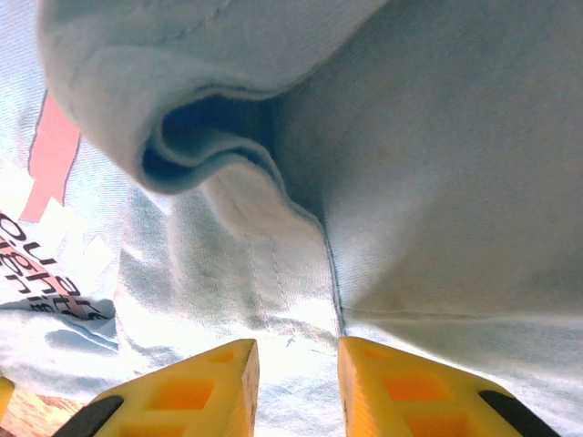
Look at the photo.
Does the sky-blue tee at 428,182 lie left or right of the jaws?

right

Per the end effector's camera, does it need to go up or down to point at the sky-blue tee at 428,182?

up

